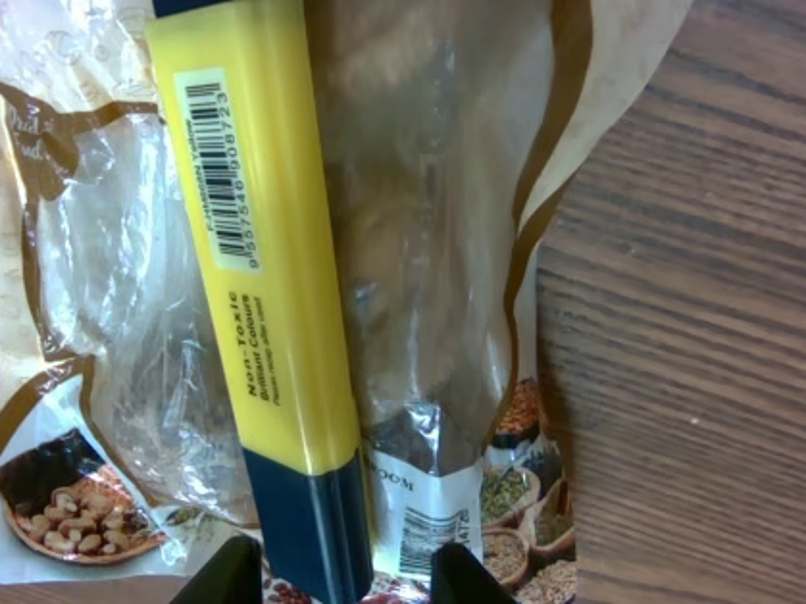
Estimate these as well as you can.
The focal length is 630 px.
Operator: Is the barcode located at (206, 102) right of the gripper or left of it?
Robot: left
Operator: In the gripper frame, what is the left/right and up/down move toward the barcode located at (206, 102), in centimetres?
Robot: 2.1cm left and 6.5cm up
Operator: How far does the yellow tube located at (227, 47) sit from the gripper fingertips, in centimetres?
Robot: about 7.7cm
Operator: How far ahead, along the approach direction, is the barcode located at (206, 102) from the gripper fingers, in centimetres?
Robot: about 2.3cm
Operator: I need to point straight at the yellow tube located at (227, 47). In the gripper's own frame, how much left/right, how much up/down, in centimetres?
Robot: 1.6cm left and 7.3cm up
